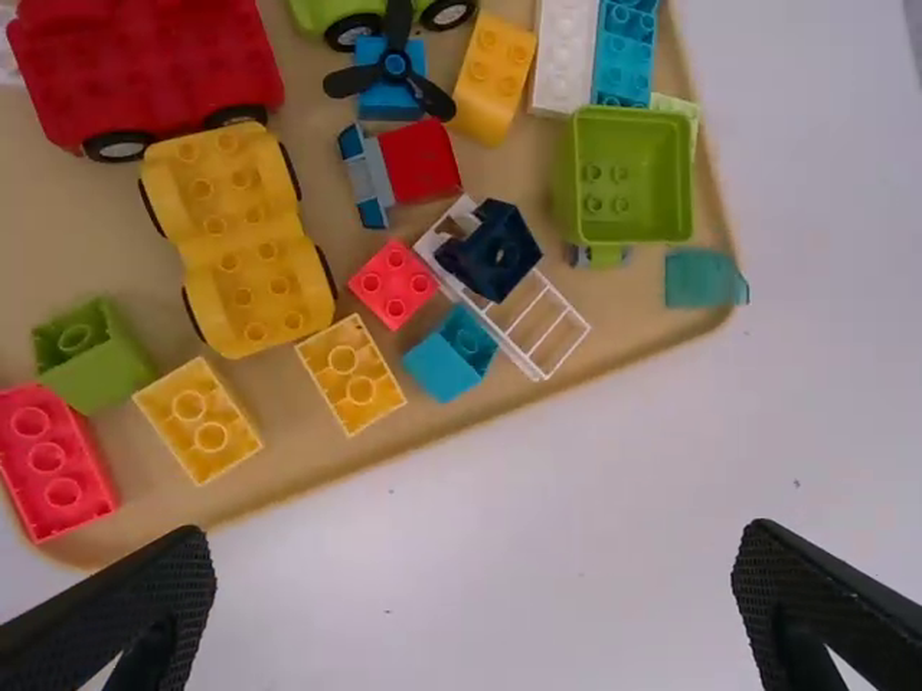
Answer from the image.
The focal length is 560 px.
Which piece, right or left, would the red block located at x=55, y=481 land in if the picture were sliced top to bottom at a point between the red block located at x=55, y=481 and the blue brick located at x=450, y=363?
left
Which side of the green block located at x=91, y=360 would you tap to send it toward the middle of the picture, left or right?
left
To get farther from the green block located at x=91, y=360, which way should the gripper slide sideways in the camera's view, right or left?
right
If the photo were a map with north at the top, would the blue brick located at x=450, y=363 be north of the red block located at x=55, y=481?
yes
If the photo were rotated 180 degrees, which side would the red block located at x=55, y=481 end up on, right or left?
right
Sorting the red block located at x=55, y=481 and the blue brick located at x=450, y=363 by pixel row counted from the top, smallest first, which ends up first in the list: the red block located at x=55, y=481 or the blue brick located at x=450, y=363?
the blue brick
